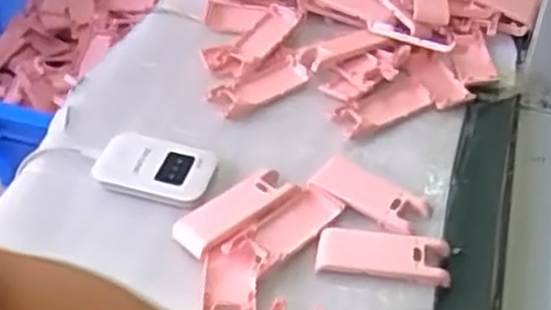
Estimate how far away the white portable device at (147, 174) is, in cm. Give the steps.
Edge pixels: (98, 156), (210, 183)
Real span ≈ 9.8 cm
Apparent span = sqrt((210 - 98)^2 + (183 - 156)^2) = 115 px
Focal length ≈ 760 px
Distance from the camera = focal length * real span / apparent span = 760 * 9.8 / 115 = 64.8 cm
